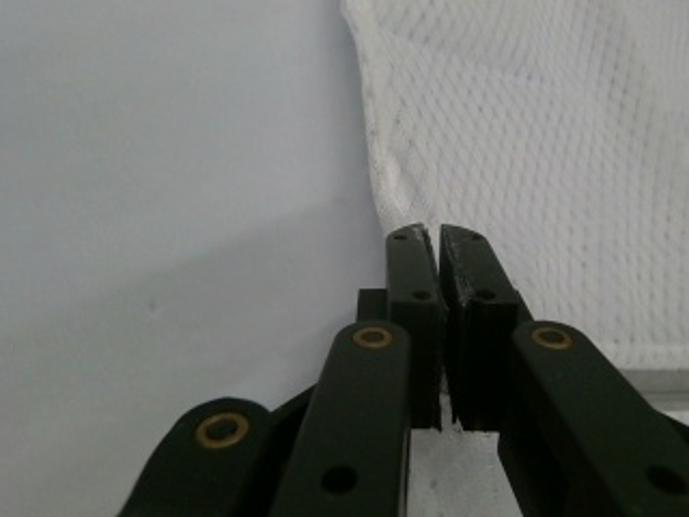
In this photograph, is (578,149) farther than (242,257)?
Yes

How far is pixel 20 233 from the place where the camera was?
110mm

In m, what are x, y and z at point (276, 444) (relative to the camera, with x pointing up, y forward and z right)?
(-0.024, 0.062, -0.009)

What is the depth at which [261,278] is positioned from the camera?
0.401 ft

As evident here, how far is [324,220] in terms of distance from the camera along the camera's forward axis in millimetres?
133

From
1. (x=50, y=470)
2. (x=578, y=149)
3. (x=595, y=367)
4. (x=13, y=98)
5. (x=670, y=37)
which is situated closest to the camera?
(x=595, y=367)

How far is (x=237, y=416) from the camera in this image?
2.45 inches

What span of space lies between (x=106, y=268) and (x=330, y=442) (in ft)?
0.263

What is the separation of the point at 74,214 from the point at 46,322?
0.026 m

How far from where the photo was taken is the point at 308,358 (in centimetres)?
11.9

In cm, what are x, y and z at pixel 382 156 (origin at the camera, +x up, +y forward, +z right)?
(3.0, 13.8, 1.1)

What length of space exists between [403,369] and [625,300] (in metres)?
0.135

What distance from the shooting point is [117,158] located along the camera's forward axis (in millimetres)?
122

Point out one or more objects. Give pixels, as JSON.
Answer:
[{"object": "mesh", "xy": [595, 162]}]

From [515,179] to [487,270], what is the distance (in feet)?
0.297

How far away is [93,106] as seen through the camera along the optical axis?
12.5 cm

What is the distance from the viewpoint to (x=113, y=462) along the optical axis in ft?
0.328

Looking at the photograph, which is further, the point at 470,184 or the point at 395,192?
the point at 470,184
